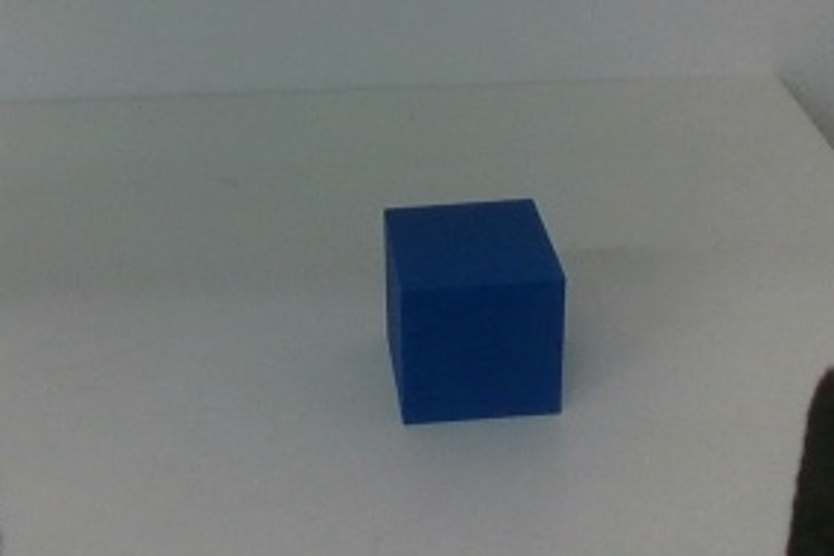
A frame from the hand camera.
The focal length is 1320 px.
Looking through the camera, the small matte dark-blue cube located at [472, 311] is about 0.395 meters away.
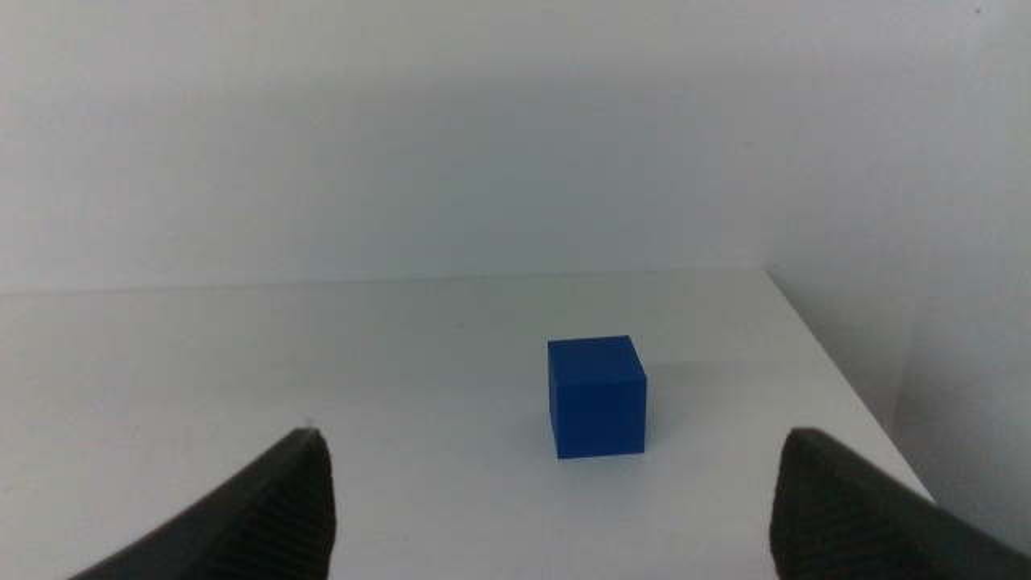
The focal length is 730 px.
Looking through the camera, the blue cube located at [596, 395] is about 0.393 meters away.
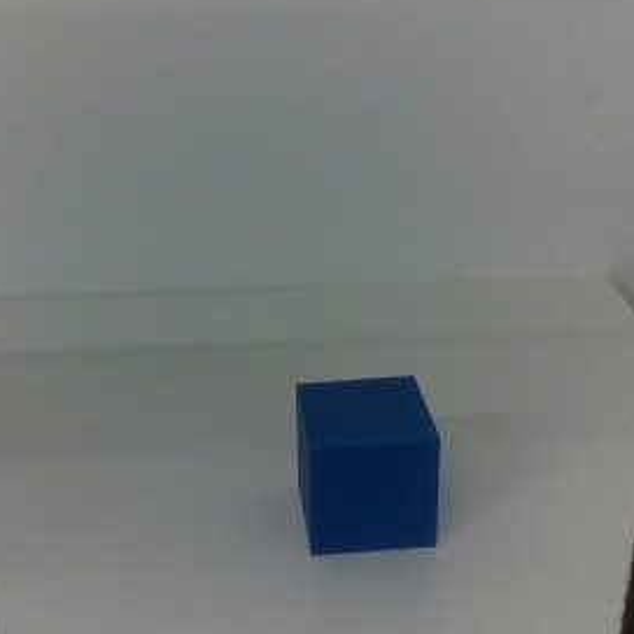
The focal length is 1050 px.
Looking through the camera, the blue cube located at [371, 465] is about 0.395 meters away.
